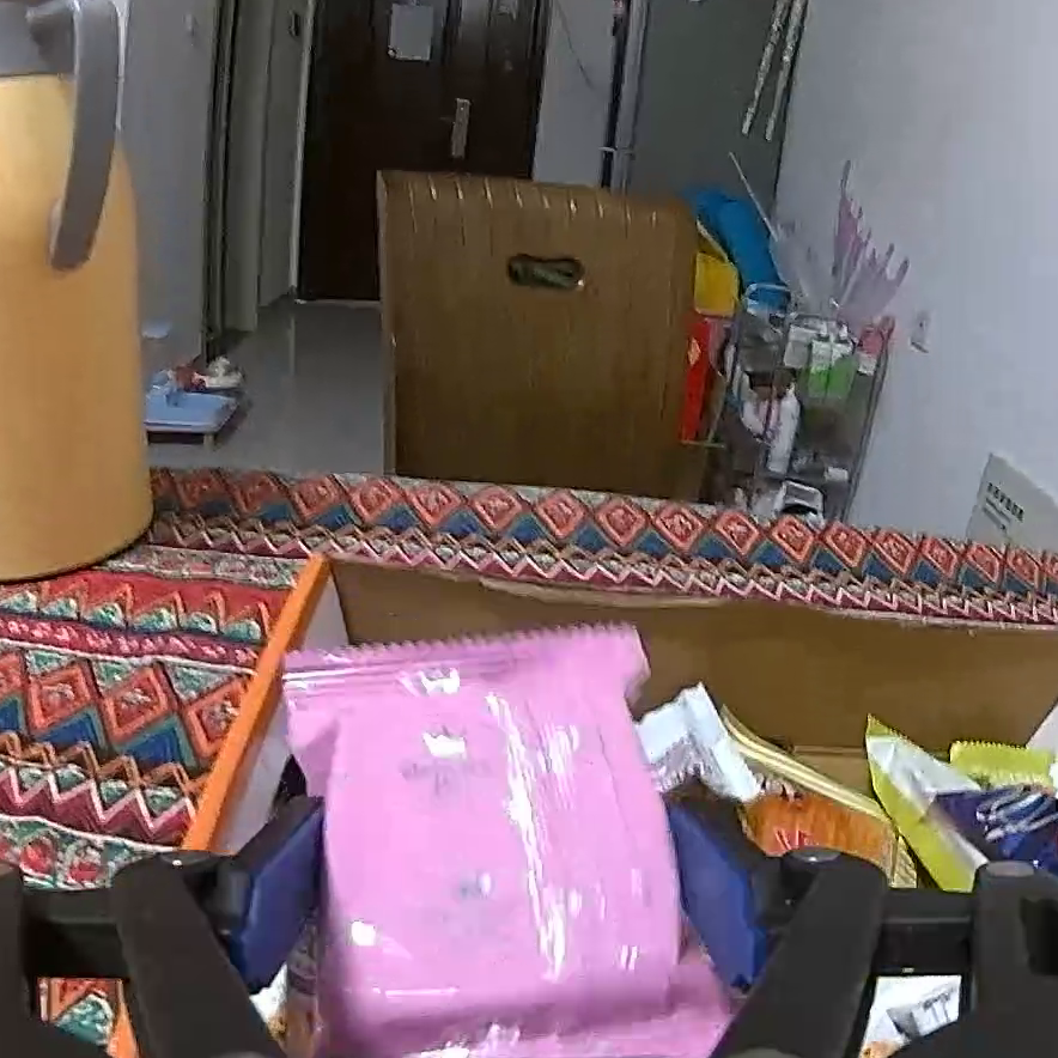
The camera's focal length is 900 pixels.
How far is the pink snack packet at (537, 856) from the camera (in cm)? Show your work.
Real span ≈ 5.3 cm
Edges: (324, 878), (670, 843)
Span in the image = √((670 − 324)² + (878 − 843)²) = 348 px
Distance = focal length × real span / span in the image = 900 × 5.3 / 348 = 13.7 cm
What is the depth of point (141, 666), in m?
0.356
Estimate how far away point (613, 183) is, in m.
2.673
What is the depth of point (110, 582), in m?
0.412
